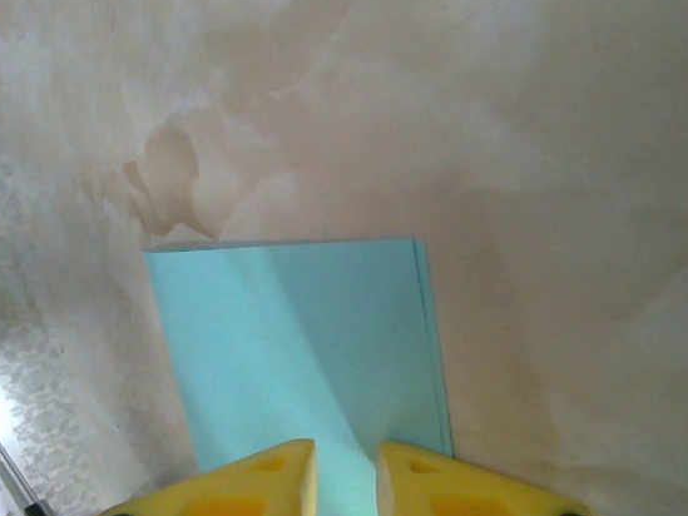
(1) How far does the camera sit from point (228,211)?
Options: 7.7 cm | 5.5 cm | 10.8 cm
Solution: 10.8 cm
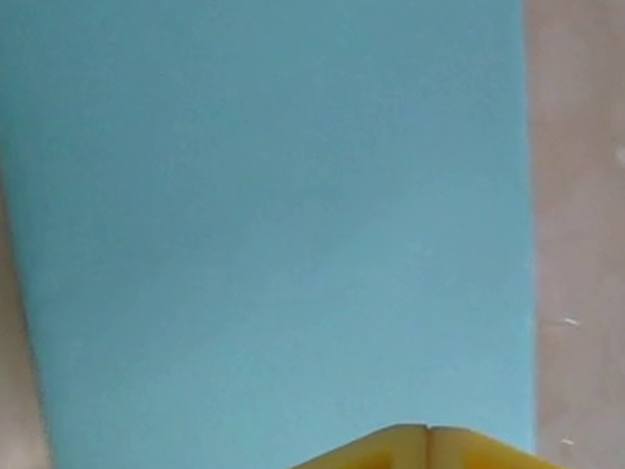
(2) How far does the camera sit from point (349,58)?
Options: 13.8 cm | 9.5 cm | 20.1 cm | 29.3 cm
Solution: 13.8 cm
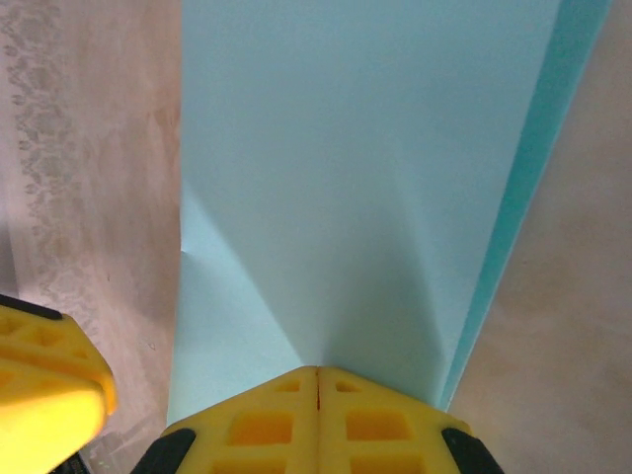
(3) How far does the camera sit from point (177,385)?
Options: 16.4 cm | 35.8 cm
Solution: 16.4 cm
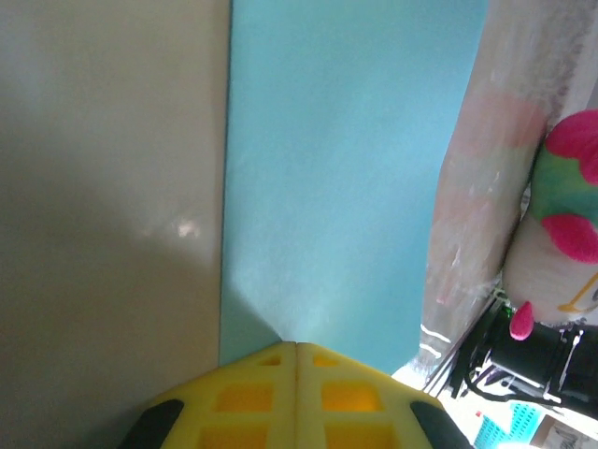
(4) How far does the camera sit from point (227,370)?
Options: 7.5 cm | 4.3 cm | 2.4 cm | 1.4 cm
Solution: 7.5 cm
